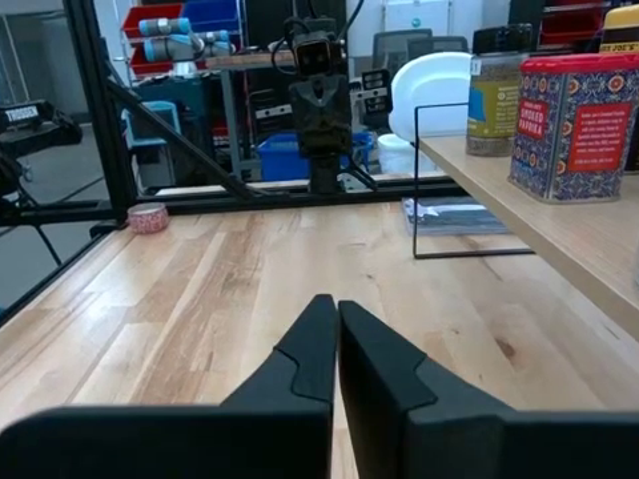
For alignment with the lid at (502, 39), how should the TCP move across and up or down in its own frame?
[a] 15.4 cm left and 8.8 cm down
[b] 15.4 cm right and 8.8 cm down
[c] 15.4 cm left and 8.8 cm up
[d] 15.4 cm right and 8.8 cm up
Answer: [d]
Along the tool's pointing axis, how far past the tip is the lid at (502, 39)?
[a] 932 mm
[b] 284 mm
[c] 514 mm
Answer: [b]
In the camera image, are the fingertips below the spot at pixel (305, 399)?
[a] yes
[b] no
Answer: [b]
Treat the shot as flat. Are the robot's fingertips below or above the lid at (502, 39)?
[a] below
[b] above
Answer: [a]
